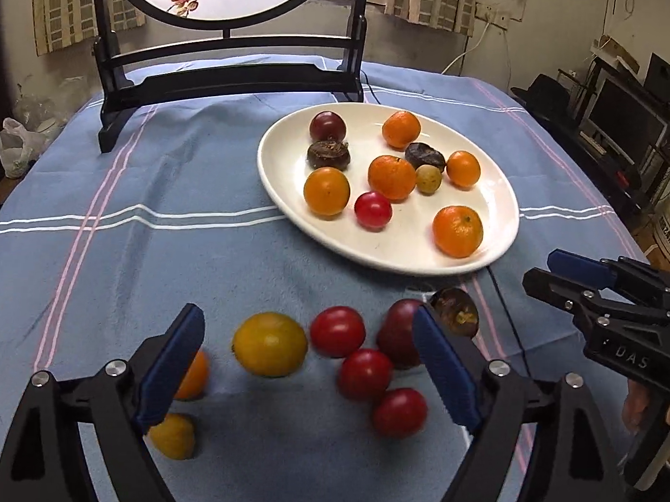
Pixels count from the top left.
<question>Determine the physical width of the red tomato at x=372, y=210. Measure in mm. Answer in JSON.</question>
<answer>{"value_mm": 31}</answer>
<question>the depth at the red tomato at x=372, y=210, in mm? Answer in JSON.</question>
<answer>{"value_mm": 223}</answer>
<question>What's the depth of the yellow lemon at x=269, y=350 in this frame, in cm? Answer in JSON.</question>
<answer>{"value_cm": 14.5}</answer>
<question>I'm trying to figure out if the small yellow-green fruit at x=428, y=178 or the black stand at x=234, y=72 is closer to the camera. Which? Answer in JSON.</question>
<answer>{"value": "small yellow-green fruit"}</answer>
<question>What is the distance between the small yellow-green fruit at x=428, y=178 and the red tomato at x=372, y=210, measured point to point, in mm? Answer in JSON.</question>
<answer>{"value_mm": 83}</answer>
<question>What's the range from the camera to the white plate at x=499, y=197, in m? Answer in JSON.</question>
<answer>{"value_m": 0.257}</answer>
